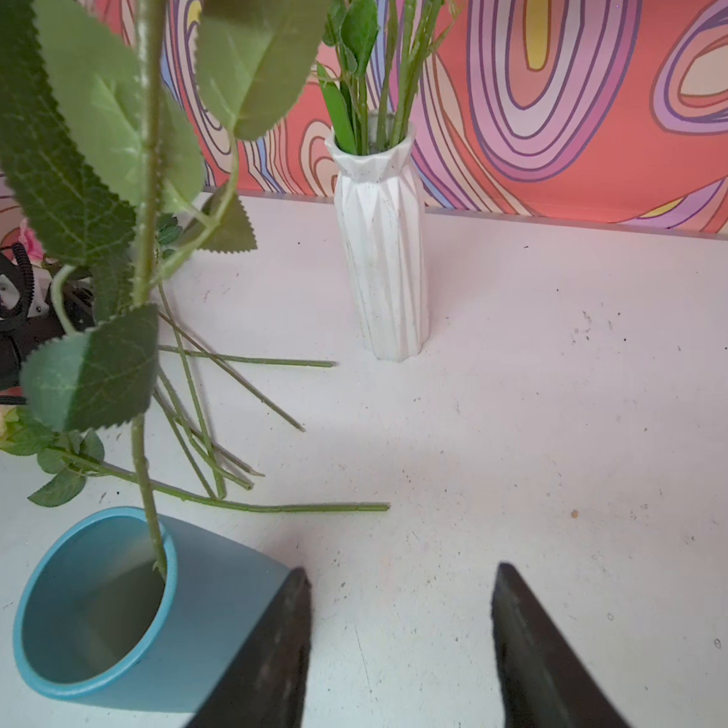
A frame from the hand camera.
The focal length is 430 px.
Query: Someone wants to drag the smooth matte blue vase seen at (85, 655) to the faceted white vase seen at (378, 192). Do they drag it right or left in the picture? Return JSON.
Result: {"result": "right"}
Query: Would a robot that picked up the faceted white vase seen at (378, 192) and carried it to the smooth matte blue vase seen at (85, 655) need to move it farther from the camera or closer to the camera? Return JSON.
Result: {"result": "closer"}
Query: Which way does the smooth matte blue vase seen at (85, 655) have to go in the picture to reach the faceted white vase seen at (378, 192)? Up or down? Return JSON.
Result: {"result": "up"}
